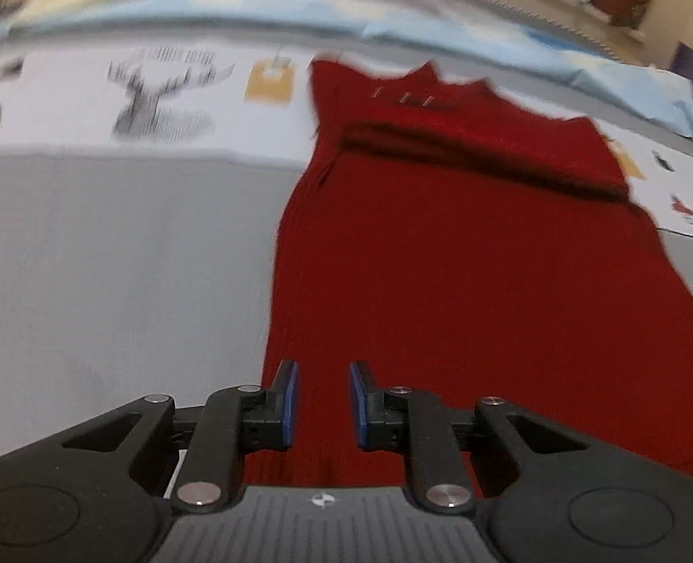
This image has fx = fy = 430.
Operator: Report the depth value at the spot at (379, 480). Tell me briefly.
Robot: Estimated at 9.4 inches.
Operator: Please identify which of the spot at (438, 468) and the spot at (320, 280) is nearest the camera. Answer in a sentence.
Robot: It's the spot at (438, 468).
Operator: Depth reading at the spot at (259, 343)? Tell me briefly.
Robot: 11.4 inches, roughly.
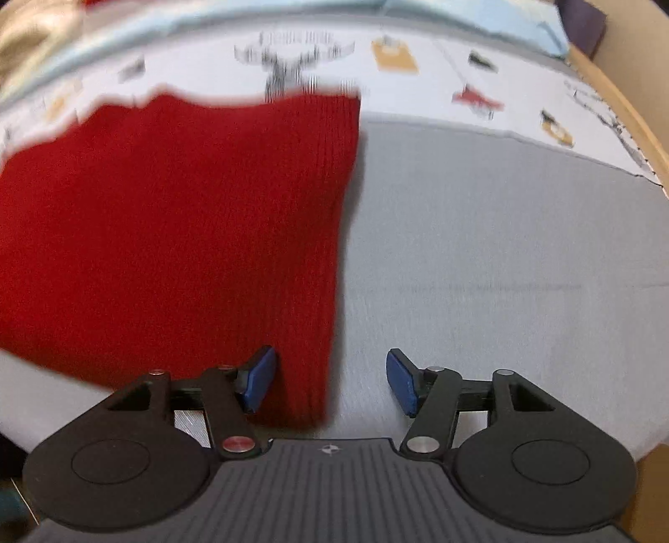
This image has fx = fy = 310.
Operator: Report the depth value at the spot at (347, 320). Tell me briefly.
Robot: Estimated at 7.8 inches.
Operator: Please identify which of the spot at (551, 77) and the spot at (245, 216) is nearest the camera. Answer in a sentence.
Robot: It's the spot at (245, 216).
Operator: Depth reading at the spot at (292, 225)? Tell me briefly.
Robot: 7.1 inches, roughly.
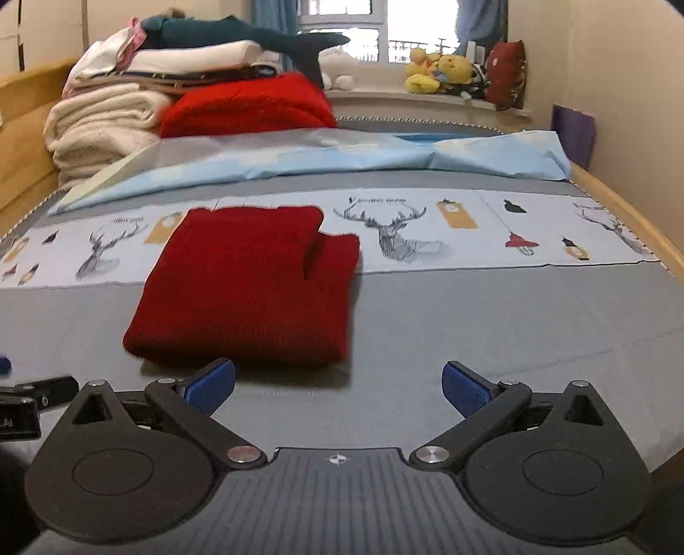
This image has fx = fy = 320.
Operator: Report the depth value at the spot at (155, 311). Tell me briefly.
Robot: Estimated at 12.4 inches.
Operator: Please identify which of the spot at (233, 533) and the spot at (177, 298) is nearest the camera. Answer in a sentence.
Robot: It's the spot at (233, 533).
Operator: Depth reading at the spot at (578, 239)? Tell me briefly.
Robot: 21.3 inches, roughly.
